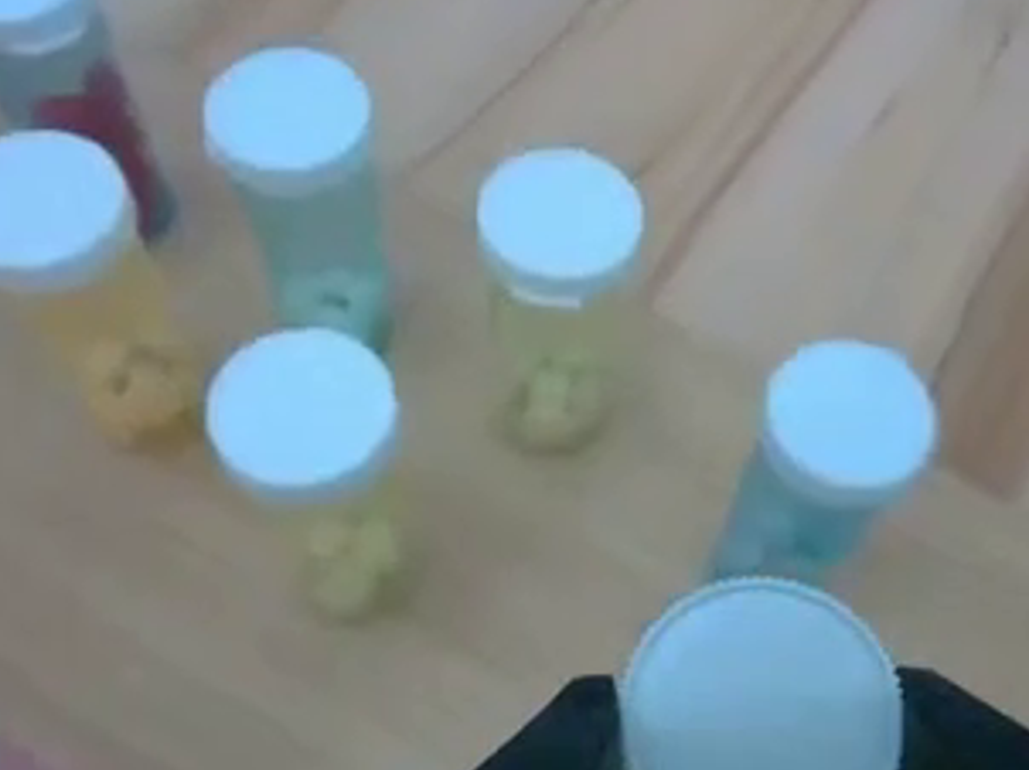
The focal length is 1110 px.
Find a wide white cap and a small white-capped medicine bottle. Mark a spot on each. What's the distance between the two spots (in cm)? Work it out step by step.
Wide white cap: at (304, 403), depth ≈ 15.8 cm
Small white-capped medicine bottle: at (287, 97), depth ≈ 18.0 cm
Gap in the image plane ≈ 5.4 cm
Depth gap = 18.0 - 15.8 = 2.2 cm
Straight-line distance = √(gap in the image plane² + depth gap²) = √(5.4² + 2.2²) = 5.8 cm
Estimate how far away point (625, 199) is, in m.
0.178
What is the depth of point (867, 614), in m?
0.221
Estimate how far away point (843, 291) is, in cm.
31.1
